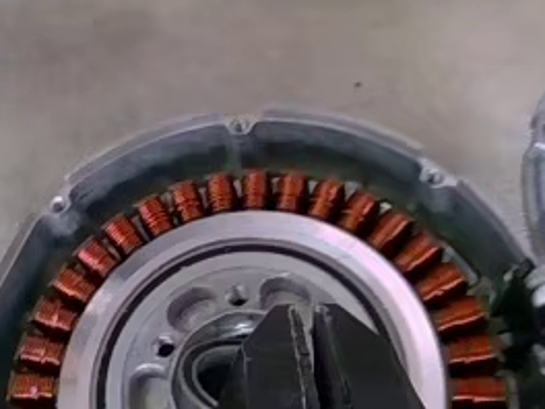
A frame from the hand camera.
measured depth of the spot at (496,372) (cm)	13
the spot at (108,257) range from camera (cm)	14
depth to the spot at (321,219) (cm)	14
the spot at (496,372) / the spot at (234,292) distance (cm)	4
